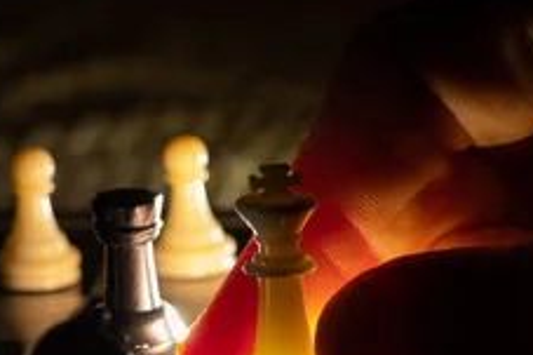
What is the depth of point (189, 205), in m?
0.827
